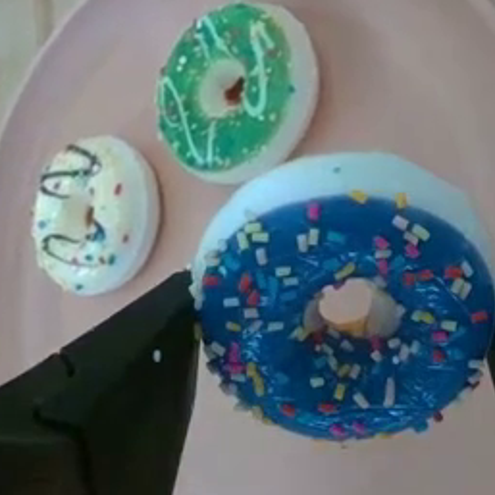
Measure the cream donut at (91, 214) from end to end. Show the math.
Real size ≈ 4.7 cm
Endpoints: (96, 137), (96, 293)
Size in the image = 293 - 137 = 156 px
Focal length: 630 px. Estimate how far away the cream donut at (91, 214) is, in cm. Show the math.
Distance from the camera = focal length * real size / size in the image = 630 * 4.7 / 156 = 19.0 cm
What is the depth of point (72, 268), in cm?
18.7
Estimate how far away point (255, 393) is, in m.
0.097
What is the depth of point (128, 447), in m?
0.071
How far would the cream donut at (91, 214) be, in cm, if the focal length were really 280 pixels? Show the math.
Distance from the camera = focal length * real size / size in the image = 280 * 4.7 / 156 = 8.4 cm
